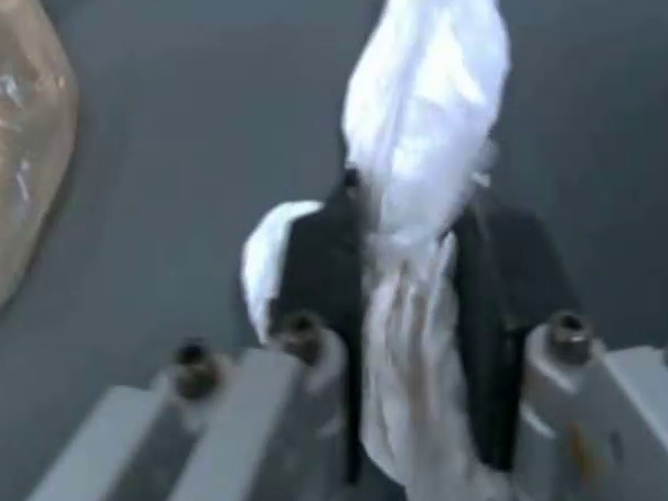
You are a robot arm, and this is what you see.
Input: What's the depth to the point at (513, 170)?
Output: Approx. 128 mm.
Input: What's the depth to the point at (357, 184)?
Output: Approx. 117 mm.
Input: What's the depth to the point at (587, 115)?
Output: Approx. 133 mm.
Input: What's the depth to the point at (320, 5)?
Output: Approx. 156 mm.
Input: What's the depth to the point at (603, 250)?
Output: Approx. 118 mm.
Input: What's the depth to the point at (230, 61)?
Output: Approx. 150 mm.
Input: Distance from the point at (357, 184) to the point at (587, 115)?
Output: Approx. 62 mm.
Input: I want to know how far the point at (603, 250) is from the point at (513, 170).
Output: Approx. 24 mm.
